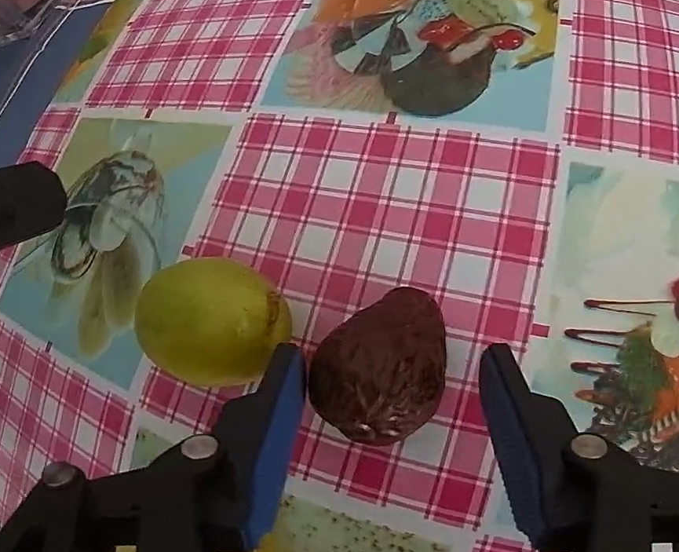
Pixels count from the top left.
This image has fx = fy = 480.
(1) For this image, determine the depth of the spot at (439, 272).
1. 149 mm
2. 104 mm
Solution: 1.
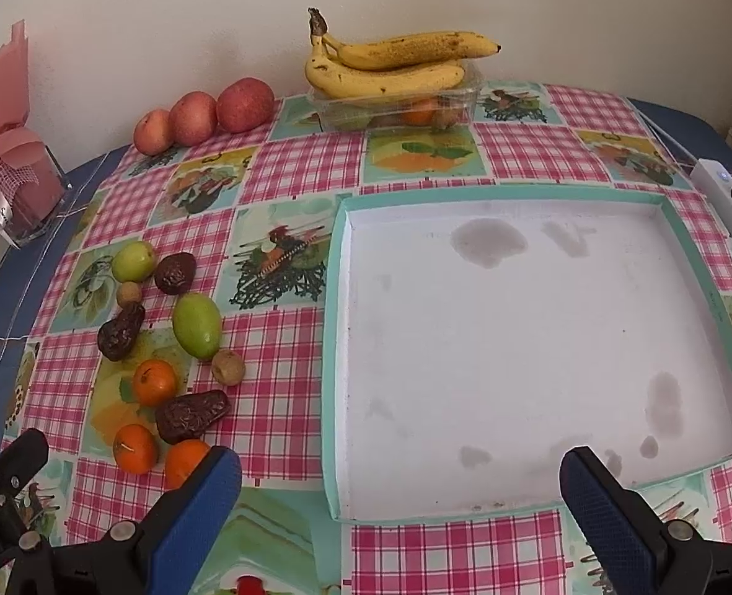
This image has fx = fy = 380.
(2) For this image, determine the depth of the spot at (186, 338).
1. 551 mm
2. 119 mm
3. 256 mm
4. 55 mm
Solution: 3.
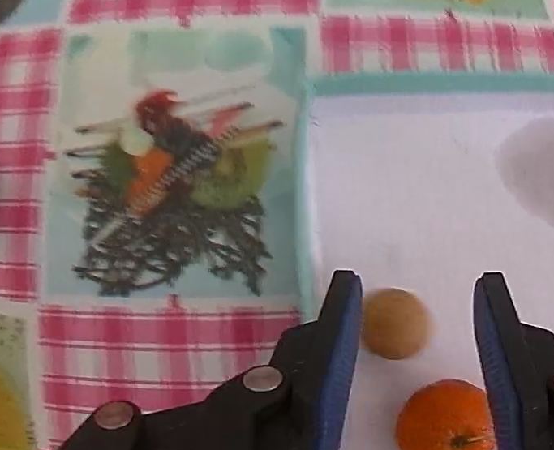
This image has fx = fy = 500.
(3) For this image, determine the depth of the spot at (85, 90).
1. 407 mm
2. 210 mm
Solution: 2.
